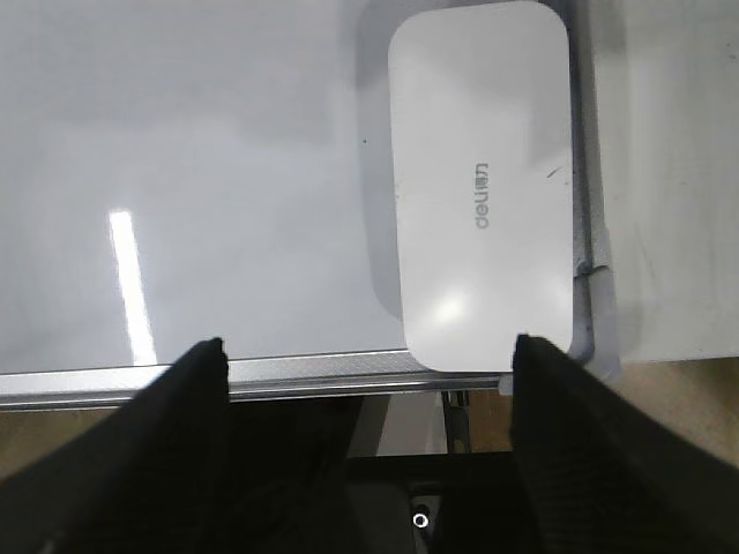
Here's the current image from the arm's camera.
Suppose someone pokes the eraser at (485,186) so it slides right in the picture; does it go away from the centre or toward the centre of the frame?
Away from the centre

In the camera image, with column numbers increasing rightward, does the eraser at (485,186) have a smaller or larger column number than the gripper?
Larger

